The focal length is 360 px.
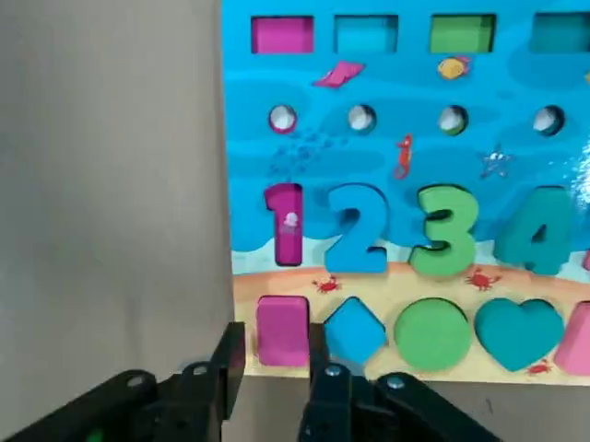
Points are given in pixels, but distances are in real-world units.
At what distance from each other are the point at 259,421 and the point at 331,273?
9.6cm

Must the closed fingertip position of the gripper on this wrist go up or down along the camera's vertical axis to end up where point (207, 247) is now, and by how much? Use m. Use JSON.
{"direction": "up", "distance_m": 0.041}

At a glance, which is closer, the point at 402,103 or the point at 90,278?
the point at 402,103

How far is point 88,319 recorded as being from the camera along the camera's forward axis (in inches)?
7.16

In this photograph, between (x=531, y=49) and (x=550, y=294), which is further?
(x=550, y=294)

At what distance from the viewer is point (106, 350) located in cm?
18.6

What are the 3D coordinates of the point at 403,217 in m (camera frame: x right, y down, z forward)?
(0.046, -0.004, 0.155)

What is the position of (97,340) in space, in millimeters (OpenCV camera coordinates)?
(-104, 59, 185)

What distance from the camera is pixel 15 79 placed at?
156 mm

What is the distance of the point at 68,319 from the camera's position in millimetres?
183

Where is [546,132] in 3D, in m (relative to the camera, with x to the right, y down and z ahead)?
(0.103, -0.039, 0.146)

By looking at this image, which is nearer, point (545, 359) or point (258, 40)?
point (258, 40)

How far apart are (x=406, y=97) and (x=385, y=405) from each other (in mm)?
113

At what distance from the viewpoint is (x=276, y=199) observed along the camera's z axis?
157 mm

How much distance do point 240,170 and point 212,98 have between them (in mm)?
33

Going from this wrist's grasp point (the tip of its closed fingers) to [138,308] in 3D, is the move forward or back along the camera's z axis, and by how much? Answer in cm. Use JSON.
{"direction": "forward", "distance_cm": 2.3}

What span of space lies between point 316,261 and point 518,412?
5.18 inches

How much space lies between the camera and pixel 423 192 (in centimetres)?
15.0

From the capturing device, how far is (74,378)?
191 millimetres

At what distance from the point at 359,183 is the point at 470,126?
5.0cm

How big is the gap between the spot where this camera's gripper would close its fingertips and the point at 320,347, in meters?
0.036

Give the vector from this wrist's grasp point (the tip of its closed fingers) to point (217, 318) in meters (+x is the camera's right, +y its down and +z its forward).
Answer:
(-0.031, -0.005, 0.022)

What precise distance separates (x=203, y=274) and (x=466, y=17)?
0.156 meters

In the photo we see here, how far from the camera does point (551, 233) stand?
14.7cm

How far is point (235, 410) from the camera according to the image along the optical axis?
19.0 centimetres
